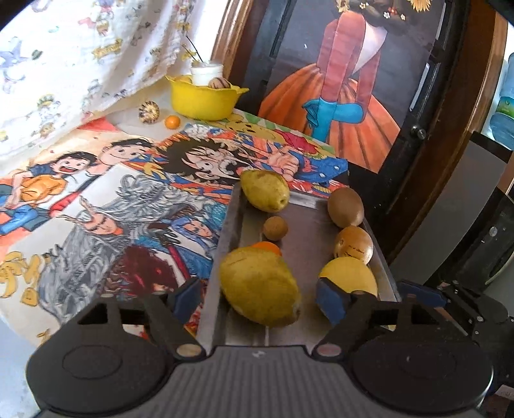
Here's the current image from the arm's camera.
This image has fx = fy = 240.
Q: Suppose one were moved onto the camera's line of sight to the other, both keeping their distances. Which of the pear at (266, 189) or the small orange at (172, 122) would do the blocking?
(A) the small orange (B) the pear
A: (B) the pear
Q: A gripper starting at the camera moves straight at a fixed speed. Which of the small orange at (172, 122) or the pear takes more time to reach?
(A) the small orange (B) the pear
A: (A) the small orange
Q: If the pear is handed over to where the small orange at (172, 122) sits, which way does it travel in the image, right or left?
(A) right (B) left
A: (B) left
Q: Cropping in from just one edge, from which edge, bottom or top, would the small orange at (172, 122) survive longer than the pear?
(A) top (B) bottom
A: (B) bottom
